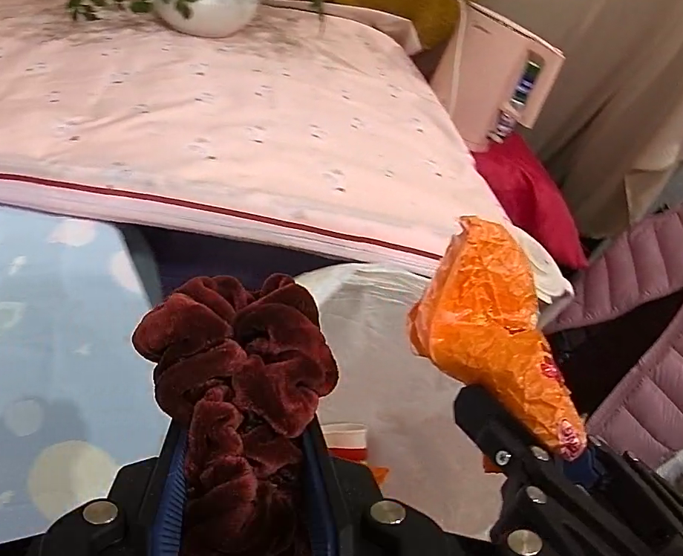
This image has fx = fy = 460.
Point (399, 241): less than 0.3 meters from camera?
Answer:
nope
How much is the distance from point (159, 57) to point (24, 23)? Use m.
Answer:
about 0.259 meters
How far into the scene is point (632, 321), counting from the camera? Use m.
Answer:
about 0.691 meters
What's the distance to point (24, 23) from the camera position? Use m.
Answer:
about 0.488 meters
Estimate how far point (13, 172) lies from point (505, 190) in the physical scene. Use m.
Answer:
about 0.727 meters
what's the gap in depth from point (214, 529) to point (159, 57)
Use m.
Answer:
about 0.419 meters
How far away from the viewer does point (505, 190) sit? Use m.
Answer:
about 0.761 meters
how far between point (399, 241) and point (632, 321)
Use m.
Answer:
about 0.569 meters
